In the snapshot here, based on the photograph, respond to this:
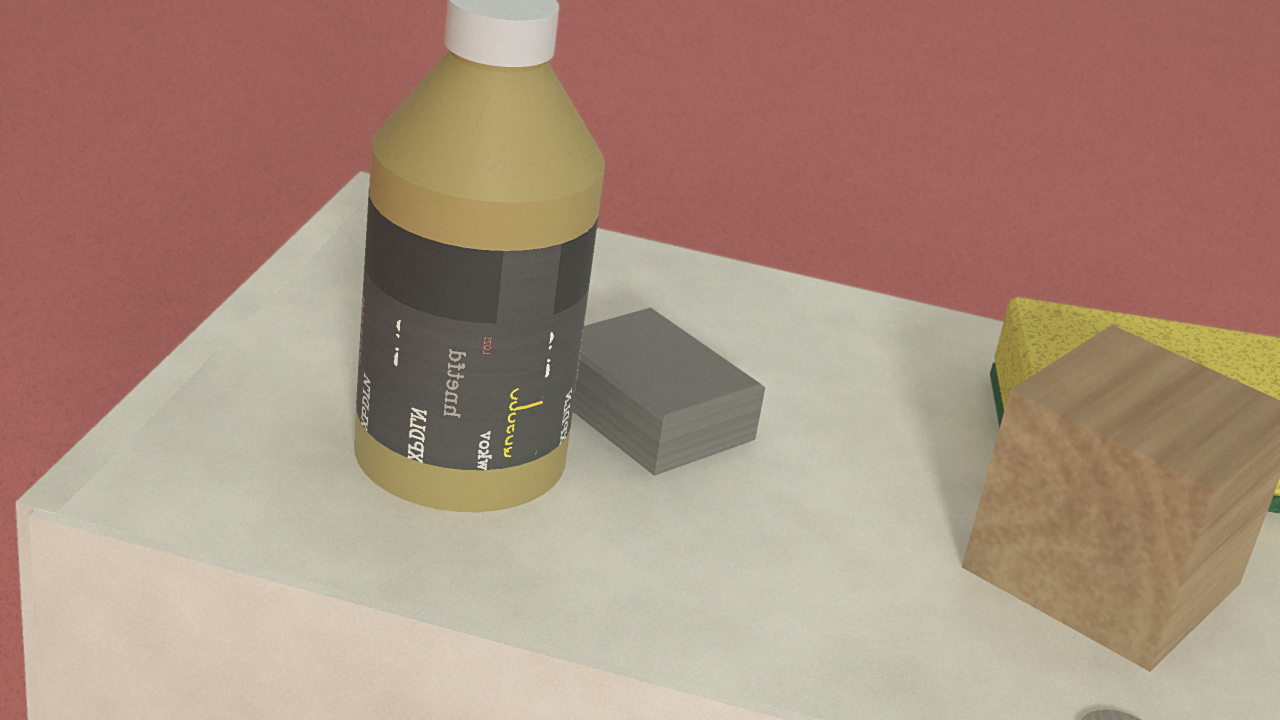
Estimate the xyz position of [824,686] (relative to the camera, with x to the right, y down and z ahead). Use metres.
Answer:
(0.049, 0.087, 0.471)

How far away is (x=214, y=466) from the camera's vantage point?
1.711ft

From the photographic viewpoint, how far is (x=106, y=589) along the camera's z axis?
0.496m

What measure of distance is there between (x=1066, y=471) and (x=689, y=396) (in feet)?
0.393

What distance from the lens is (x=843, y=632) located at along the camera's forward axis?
0.492 m

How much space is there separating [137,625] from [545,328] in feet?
0.469

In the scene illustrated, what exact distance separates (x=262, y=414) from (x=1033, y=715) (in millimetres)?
249

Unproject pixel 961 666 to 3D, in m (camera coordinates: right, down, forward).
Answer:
(0.089, 0.085, 0.486)

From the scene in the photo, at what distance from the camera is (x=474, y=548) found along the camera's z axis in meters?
0.504

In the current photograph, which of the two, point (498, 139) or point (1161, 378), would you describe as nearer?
point (498, 139)

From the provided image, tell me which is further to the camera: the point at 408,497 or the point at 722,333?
the point at 722,333

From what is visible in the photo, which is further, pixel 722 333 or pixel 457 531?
pixel 722 333

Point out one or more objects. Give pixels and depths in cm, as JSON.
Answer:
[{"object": "bottle", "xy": [477, 269], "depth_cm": 47.8}]

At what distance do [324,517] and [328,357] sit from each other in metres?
0.090

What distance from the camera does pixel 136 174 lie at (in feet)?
5.752

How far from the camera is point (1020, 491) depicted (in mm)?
505

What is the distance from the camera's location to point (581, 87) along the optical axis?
211.3 centimetres

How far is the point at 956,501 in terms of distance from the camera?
55.8 cm
